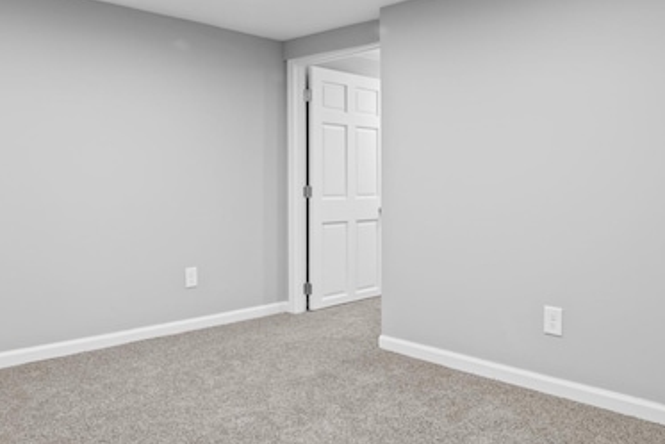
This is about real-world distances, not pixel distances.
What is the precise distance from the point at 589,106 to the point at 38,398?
2.99 metres

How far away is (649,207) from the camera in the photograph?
8.92ft

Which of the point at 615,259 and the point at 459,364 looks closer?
the point at 615,259

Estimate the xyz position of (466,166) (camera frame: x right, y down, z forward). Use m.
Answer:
(0.74, -0.32, 3.37)

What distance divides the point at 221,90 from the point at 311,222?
1.26m

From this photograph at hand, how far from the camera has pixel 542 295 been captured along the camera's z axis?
3.11m

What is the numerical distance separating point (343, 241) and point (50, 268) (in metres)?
2.36

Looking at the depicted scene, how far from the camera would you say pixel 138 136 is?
3.81m

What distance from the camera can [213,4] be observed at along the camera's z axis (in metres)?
3.63

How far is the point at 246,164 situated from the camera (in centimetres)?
449

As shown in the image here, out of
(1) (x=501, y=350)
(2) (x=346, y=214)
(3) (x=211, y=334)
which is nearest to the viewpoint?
(1) (x=501, y=350)

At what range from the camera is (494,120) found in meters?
3.24

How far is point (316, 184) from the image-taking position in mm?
4742

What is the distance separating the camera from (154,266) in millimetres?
3952

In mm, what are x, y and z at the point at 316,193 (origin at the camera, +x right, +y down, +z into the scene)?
(-137, -237, 4751)

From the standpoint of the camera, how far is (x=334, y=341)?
3961mm

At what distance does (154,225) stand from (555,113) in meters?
2.56

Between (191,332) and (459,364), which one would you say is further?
(191,332)

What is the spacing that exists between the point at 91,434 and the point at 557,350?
220cm

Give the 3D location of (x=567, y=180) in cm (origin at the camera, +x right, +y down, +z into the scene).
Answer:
(115, -21, 298)

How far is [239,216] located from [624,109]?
8.88 ft

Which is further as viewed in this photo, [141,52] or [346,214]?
[346,214]

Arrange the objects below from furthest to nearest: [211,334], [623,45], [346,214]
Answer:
[346,214], [211,334], [623,45]
